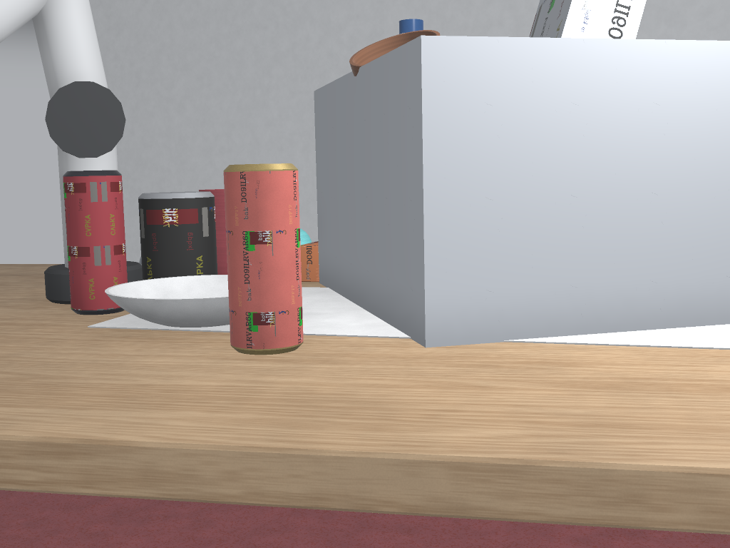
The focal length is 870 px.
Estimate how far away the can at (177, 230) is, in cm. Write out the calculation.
Actual size: about 8.0 cm
Edges: (176, 192), (180, 275)
Size in pixels = sqrt((180 - 176)^2 + (275 - 192)^2) = 83 px
Distance = focal length * actual size / size in pixels = 870 * 8.0 / 83 = 83.9 cm
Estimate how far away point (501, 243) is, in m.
0.63
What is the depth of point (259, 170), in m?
0.59
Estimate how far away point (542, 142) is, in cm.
63.1
